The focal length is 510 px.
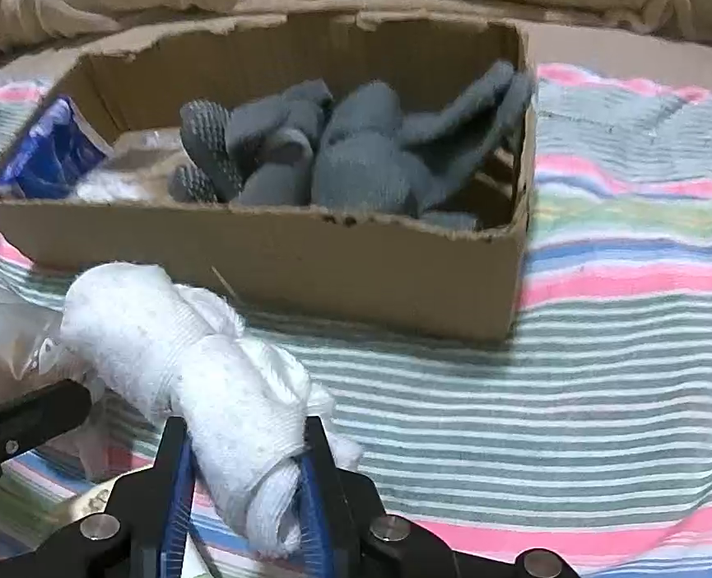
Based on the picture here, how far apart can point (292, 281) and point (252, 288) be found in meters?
0.02

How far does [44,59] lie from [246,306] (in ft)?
1.72

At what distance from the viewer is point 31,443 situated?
13.6 centimetres

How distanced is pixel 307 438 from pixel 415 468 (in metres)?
0.08

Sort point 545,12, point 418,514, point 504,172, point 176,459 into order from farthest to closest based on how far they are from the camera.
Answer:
1. point 545,12
2. point 504,172
3. point 418,514
4. point 176,459

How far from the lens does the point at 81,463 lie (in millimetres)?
189

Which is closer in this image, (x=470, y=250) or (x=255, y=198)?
(x=470, y=250)

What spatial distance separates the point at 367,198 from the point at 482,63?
0.09m

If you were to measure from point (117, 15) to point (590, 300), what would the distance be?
22.31 inches

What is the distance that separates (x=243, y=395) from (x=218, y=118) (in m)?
0.15

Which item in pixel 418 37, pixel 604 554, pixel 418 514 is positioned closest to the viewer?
pixel 604 554

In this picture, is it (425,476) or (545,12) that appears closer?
(425,476)

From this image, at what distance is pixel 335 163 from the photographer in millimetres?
194

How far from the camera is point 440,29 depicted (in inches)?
7.97

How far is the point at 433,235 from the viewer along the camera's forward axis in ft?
0.45

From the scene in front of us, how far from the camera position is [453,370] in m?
0.18

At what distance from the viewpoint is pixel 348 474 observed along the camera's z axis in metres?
0.09

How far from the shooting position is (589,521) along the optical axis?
143 millimetres

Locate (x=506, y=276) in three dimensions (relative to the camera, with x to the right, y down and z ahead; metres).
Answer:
(0.045, -0.004, 0.147)

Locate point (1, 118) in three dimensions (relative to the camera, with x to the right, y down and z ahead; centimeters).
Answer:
(-31.0, -16.0, 35.6)

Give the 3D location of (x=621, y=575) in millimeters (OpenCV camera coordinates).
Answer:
(87, 84, 123)

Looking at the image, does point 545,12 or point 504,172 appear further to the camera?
point 545,12

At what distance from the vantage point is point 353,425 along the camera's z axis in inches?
6.91
